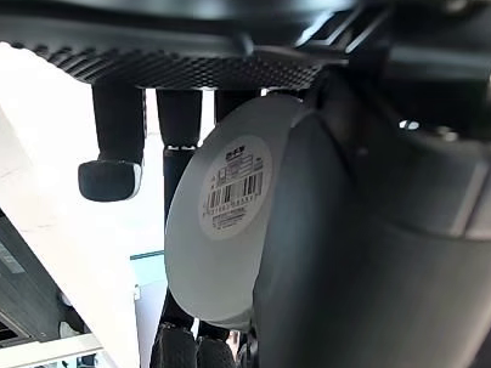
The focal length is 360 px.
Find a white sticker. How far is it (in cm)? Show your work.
Position in the image: (235, 191)
Opposite edges: (212, 238), (257, 137)
Apparent size = sqrt((257 - 212)**2 + (238 - 137)**2) = 111 px
True size ~ 2.8 cm
Depth = focal length * true size / apparent size = 360 * 2.8 / 111 = 9.1 cm
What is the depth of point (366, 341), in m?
0.050
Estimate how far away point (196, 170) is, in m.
0.107
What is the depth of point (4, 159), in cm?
24.4
